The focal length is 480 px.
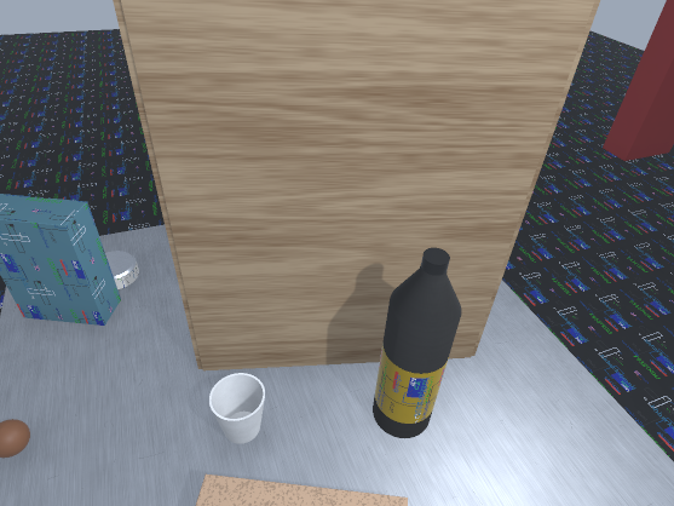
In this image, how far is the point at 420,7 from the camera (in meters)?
0.45

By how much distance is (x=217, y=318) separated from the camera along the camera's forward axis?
2.293 feet

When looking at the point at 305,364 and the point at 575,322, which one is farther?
the point at 575,322

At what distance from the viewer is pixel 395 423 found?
67.6 cm

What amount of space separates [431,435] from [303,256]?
0.33m

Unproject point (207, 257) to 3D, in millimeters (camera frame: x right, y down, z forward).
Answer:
(-169, 6, 624)

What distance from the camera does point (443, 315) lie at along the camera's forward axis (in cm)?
54.6

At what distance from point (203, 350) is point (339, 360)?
0.22 metres

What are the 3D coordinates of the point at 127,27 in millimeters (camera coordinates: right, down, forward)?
(-194, -209, 442)

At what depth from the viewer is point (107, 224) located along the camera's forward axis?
2.16 metres

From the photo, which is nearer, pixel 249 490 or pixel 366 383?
pixel 249 490

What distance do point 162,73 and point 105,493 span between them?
20.72 inches

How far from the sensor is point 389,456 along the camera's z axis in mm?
673

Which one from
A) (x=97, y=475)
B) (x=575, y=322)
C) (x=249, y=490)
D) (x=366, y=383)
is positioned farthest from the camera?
(x=575, y=322)

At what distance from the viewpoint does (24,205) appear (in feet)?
2.40

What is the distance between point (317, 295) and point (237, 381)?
0.17 meters

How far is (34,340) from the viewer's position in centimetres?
80.6

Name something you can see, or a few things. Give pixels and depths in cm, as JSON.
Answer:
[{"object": "box", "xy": [49, 257], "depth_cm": 74.2}, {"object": "ball", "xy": [7, 438], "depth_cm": 62.9}, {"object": "cup", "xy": [236, 404], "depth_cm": 70.5}, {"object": "bottle", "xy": [416, 348], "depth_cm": 56.7}]
